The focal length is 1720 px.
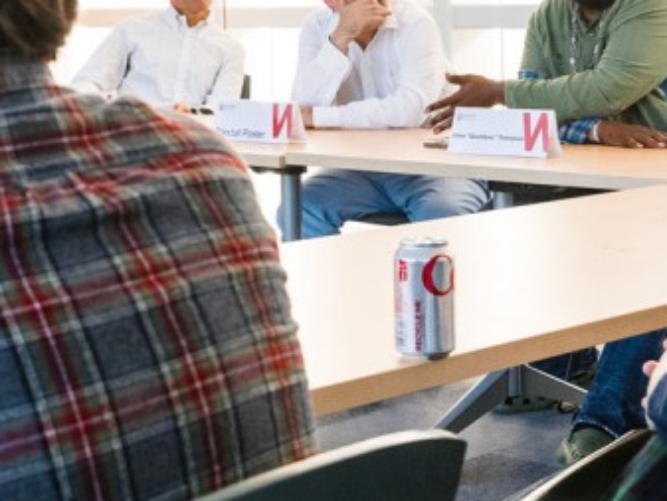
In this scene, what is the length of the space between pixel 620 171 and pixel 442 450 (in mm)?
2556

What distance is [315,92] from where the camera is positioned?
5.17m

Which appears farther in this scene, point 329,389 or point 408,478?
point 329,389

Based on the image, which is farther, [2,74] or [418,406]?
[418,406]

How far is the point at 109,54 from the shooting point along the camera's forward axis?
20.0ft

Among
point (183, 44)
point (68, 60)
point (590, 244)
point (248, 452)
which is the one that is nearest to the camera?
point (248, 452)

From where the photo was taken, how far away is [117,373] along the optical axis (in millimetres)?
1218

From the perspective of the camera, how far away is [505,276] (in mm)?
2396

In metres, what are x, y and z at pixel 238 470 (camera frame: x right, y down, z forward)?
(-0.07, 0.16, 1.28)

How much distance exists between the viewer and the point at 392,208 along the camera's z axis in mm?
4710

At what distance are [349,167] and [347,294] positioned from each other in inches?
78.5

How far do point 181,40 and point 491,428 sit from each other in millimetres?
2370

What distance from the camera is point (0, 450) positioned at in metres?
1.17

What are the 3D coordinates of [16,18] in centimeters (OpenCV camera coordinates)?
(-23, -17, 128)

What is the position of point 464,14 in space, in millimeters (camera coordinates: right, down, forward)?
(509, -919, 6677)

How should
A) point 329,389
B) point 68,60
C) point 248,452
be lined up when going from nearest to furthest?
point 248,452 → point 329,389 → point 68,60

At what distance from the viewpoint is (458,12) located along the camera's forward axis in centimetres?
669

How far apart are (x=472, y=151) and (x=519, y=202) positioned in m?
0.25

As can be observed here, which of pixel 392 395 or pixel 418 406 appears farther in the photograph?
pixel 418 406

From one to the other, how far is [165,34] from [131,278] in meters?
4.90

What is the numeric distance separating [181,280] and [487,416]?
10.1 ft

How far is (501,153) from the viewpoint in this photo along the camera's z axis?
400cm

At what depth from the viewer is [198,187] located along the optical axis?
1.34 m
